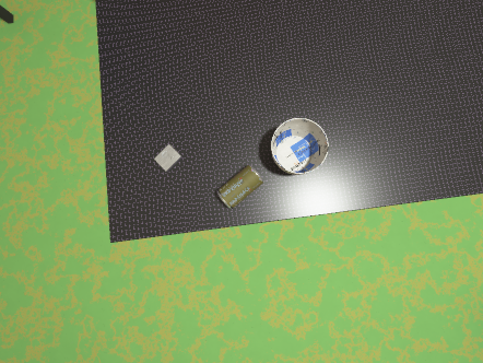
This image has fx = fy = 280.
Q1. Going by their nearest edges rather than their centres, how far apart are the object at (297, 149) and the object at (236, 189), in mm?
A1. About 54 millimetres

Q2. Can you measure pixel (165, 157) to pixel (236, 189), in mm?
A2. About 245 millimetres

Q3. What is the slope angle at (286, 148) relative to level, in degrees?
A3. About 0 deg

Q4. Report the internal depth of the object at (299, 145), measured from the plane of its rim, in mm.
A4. About 117 millimetres

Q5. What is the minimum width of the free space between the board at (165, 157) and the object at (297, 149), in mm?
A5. About 267 millimetres

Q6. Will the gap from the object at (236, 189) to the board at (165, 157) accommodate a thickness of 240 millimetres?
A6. No

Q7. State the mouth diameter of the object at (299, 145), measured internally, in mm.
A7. About 138 millimetres

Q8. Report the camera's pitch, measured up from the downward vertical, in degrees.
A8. About 6 deg

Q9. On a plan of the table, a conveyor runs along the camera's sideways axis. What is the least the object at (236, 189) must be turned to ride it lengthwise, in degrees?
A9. About 40 deg

